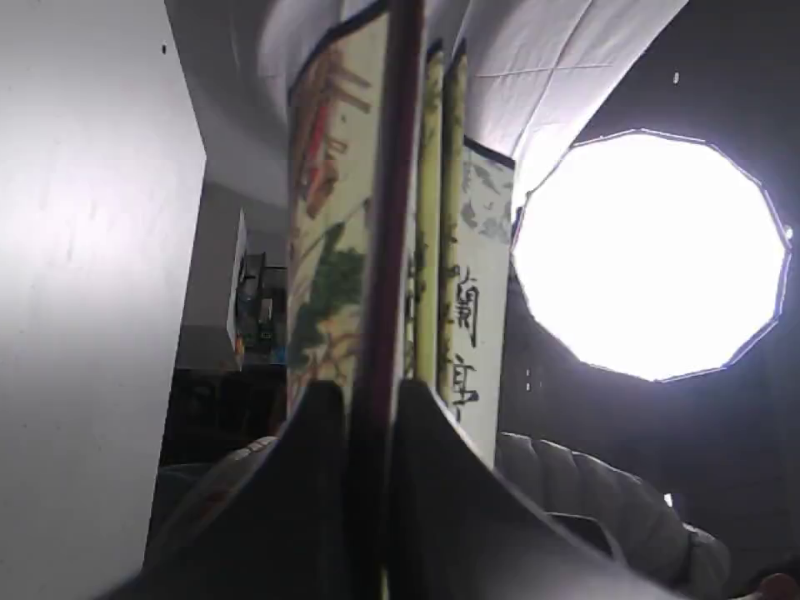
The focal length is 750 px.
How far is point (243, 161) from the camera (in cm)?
210.7
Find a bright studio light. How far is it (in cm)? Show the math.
Position in the image: (647, 254)
Endpoints: (625, 373), (682, 136)
Span in pixels = √((682 - 625)² + (373 - 136)²) = 244 px
Real span ≈ 93.6 cm
Depth = focal length · real span / span in pixels = 750 · 93.6 / 244 = 287.7 cm
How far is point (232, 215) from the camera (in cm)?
228.6
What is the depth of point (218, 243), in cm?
227.0
